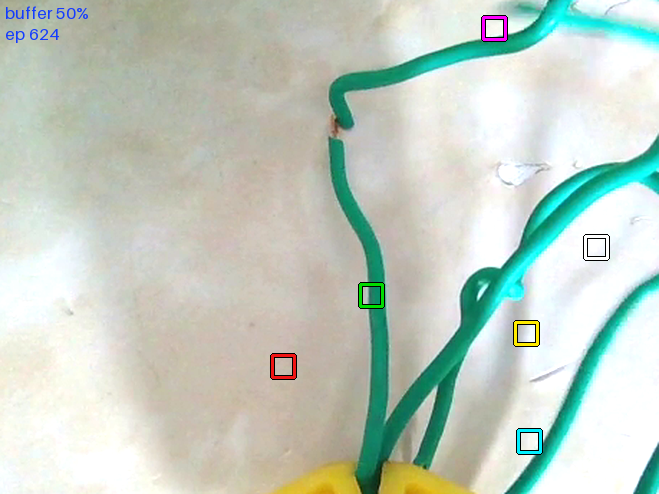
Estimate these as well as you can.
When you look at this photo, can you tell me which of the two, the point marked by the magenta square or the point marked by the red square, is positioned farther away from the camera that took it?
point marked by the magenta square
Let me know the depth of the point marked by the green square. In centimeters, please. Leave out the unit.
10.6
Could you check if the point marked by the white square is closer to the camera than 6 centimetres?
No.
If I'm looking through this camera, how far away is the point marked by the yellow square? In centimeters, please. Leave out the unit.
10.8
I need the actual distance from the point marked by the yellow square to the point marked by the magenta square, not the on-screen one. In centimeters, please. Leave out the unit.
7.1
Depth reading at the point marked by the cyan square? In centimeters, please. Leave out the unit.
10.1
